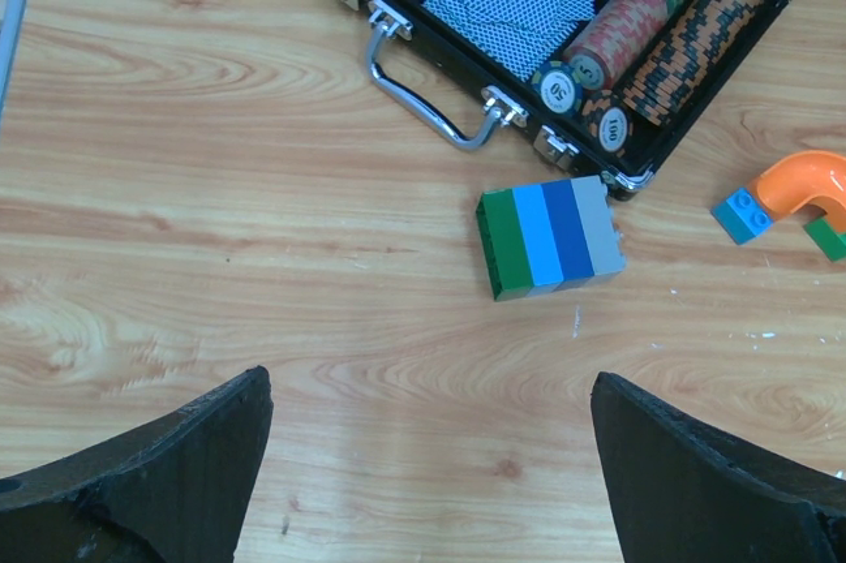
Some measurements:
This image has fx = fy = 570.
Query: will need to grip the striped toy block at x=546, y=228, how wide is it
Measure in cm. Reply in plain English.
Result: 8.1 cm wide.
